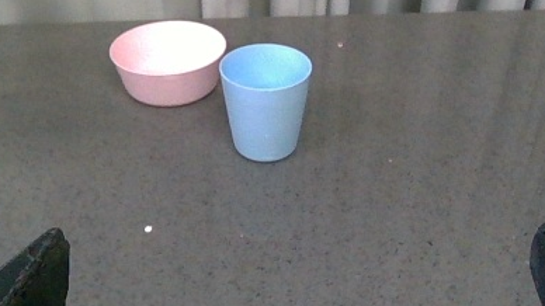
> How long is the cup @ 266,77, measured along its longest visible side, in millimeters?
Roughly 104 mm.
